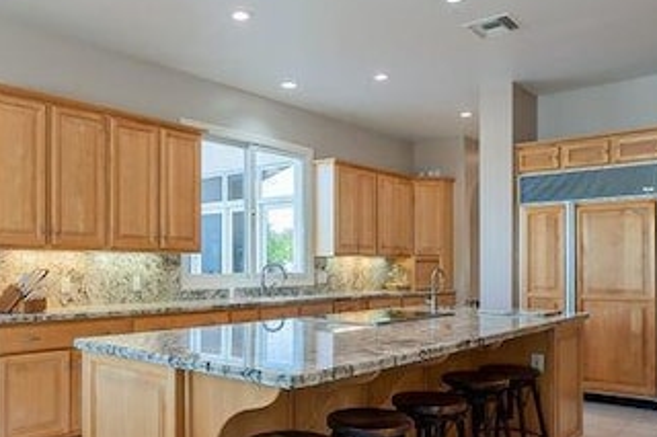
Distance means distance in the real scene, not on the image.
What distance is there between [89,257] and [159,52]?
178 centimetres

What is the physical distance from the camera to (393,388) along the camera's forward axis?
3182 mm

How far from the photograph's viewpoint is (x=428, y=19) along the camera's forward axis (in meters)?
4.65

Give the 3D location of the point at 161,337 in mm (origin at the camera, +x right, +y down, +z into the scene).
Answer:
(-737, 525, 2628)

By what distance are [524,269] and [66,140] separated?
164 inches

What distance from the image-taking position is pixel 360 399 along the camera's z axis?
9.71ft

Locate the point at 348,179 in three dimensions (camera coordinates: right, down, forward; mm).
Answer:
(204, -425, 7202)

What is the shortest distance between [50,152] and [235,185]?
7.87ft

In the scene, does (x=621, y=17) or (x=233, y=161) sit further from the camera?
(x=233, y=161)

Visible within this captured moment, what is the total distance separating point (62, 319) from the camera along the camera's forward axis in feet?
12.9

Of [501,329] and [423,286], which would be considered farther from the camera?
[423,286]

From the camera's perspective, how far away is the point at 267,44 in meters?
5.08

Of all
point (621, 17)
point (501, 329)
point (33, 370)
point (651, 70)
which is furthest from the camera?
point (651, 70)

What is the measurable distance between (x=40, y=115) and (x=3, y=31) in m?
0.71

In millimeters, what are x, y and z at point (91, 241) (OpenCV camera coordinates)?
(-1770, 176, 4492)

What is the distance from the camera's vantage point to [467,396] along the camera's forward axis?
323 cm

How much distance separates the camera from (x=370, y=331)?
9.68 ft

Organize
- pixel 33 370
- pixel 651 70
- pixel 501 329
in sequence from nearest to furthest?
pixel 501 329 → pixel 33 370 → pixel 651 70

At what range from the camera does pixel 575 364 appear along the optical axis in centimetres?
418

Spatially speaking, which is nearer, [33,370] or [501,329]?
[501,329]

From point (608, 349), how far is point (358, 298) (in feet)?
8.18

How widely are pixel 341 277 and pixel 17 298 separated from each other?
14.0 ft

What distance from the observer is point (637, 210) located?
545 cm
